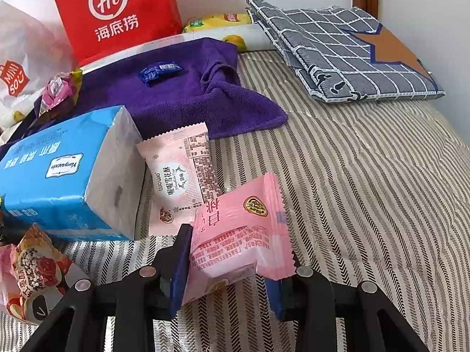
If this photo were flipped upside down, would the pale pink packet seen at [179, 175] appear above the pink wrapped cake? Answer: No
If detections are sorted by top-left-origin y in descending order, which comes first, the pink wrapped cake or the pale pink packet seen at [179, 175]? Answer: The pink wrapped cake
With two side-by-side cameras at this spot, which would have the smaller pixel offset between views: the pale pink packet seen at [179, 175] or the pink wrapped cake? Answer: The pale pink packet
